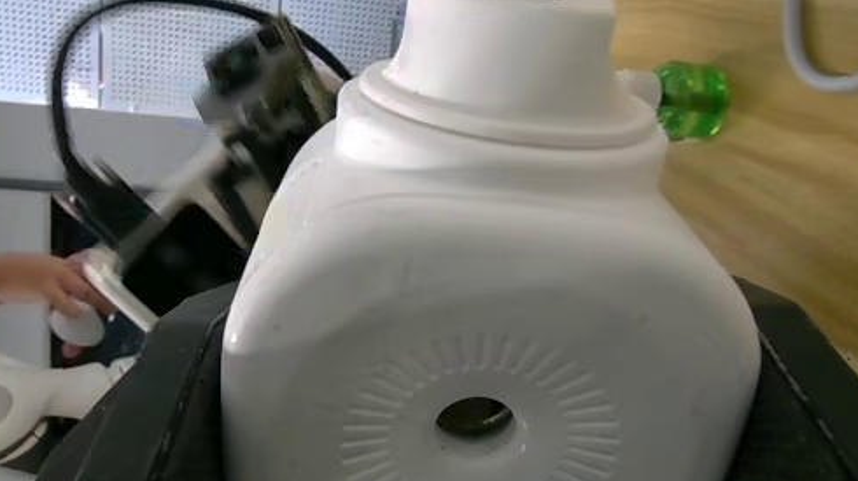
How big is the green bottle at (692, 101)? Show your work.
True size ≈ 4.2 cm
Endpoints: (691, 64), (695, 139)
Apparent size = √((695 − 691)² + (139 − 64)²) = 75 px
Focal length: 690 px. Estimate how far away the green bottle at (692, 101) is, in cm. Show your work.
Depth = focal length × true size ÷ apparent size = 690 × 4.2 ÷ 75 = 38.6 cm
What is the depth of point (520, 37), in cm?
6.5
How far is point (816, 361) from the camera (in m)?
0.070
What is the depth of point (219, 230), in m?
0.236
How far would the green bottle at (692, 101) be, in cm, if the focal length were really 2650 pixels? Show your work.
Depth = focal length × true size ÷ apparent size = 2650 × 4.2 ÷ 75 = 148.4 cm
